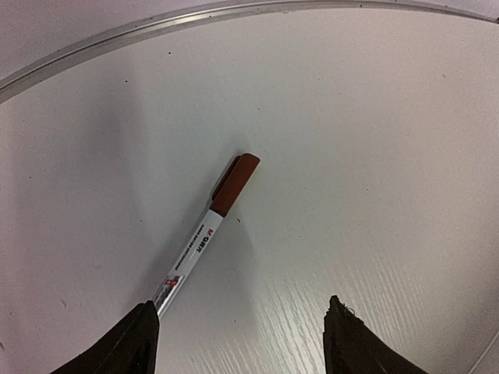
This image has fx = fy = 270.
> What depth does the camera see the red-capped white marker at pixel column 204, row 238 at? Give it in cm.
15.6
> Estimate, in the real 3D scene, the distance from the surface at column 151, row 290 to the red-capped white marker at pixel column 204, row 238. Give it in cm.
4.8
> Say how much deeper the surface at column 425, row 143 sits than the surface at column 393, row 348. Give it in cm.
4.2
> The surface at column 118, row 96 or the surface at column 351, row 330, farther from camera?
surface at column 118, row 96
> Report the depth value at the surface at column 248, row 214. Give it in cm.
16.6
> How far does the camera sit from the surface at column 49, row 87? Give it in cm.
16.9
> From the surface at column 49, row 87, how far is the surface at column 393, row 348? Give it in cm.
34.5
